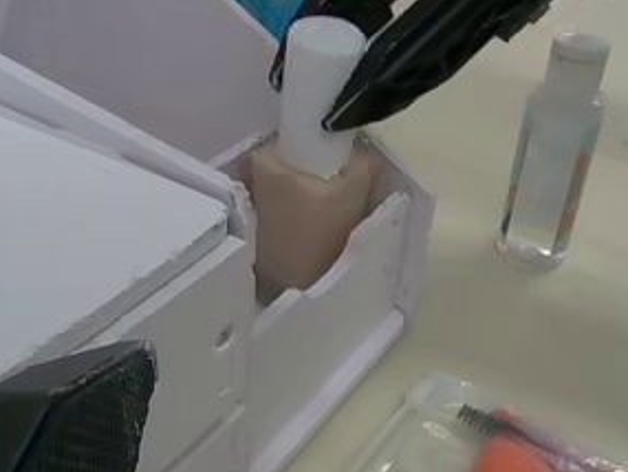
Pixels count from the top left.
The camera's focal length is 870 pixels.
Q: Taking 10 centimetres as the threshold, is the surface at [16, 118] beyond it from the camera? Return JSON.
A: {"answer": true}
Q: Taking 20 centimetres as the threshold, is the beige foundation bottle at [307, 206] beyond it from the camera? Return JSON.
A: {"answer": true}
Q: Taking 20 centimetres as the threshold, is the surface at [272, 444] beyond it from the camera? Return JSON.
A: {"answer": true}
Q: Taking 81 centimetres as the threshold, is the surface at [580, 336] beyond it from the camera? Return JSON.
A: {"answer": false}
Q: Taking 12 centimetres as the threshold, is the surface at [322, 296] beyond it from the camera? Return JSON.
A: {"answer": true}
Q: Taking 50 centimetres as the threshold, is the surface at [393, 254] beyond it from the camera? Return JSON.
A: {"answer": false}
